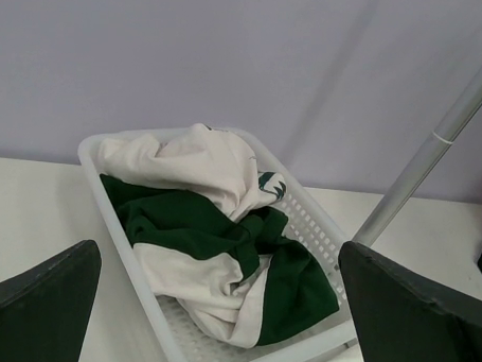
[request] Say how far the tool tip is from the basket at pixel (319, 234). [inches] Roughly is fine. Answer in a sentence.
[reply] The basket is 15 in away.
